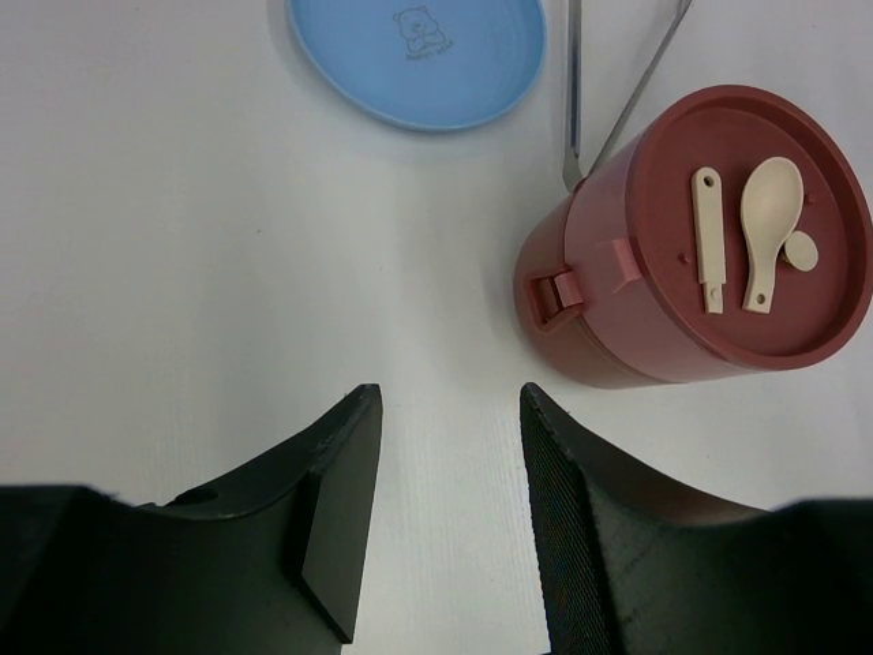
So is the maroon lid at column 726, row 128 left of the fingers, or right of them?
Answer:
I'm going with right.
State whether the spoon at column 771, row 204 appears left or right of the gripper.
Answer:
Confirmed: right.
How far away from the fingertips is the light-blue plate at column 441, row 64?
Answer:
34.9 centimetres, roughly.
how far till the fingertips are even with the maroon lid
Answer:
Approx. 17.3 centimetres.
